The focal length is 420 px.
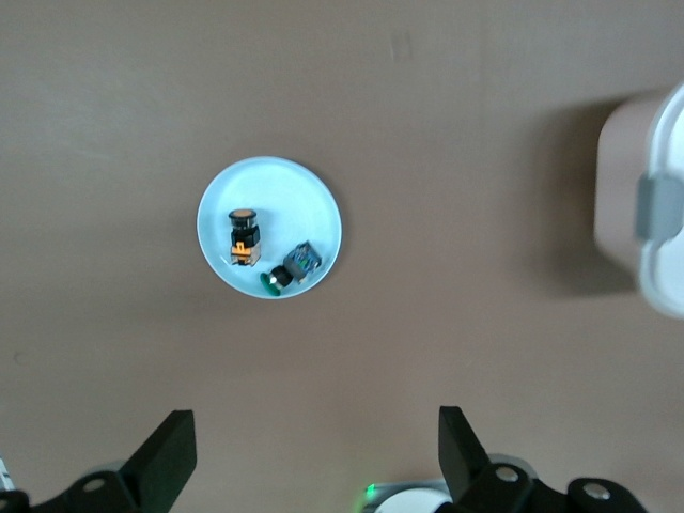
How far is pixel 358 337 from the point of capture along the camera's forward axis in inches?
23.18

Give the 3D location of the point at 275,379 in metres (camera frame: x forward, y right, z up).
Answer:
(0.612, -0.104, -0.175)

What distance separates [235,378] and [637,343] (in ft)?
1.91

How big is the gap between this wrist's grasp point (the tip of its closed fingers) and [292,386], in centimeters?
47.2

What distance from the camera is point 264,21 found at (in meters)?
0.47

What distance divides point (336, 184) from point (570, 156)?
0.29 metres

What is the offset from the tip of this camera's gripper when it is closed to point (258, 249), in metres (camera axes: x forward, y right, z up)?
(0.369, -0.102, 0.077)

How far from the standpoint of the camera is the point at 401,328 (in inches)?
22.98

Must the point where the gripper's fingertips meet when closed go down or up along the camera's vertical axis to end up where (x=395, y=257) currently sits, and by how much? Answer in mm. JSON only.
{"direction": "up", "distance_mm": 68}

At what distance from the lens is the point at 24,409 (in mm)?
633

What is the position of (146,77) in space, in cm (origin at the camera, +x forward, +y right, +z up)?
(48.9, -23.6, 21.9)

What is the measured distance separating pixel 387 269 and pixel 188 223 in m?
0.27

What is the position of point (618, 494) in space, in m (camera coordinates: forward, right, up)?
(0.093, 0.062, -0.053)

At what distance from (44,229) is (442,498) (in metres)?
0.71

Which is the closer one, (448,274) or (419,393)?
(448,274)

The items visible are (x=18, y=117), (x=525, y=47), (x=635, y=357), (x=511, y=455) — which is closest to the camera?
(x=525, y=47)

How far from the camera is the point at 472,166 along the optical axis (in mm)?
515

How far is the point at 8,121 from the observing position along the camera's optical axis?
50.6 cm

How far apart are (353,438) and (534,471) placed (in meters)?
0.30

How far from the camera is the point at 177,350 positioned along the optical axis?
59.9 cm

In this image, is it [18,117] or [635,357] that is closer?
[18,117]

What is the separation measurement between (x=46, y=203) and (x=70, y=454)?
1.339 feet

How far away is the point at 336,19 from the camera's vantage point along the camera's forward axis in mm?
468

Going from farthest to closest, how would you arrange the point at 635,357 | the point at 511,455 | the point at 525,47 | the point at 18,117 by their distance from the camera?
1. the point at 511,455
2. the point at 635,357
3. the point at 18,117
4. the point at 525,47

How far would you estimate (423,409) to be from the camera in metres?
0.62

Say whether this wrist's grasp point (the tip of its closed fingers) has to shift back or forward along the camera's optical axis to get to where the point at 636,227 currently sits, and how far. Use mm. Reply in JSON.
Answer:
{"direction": "forward", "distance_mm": 238}
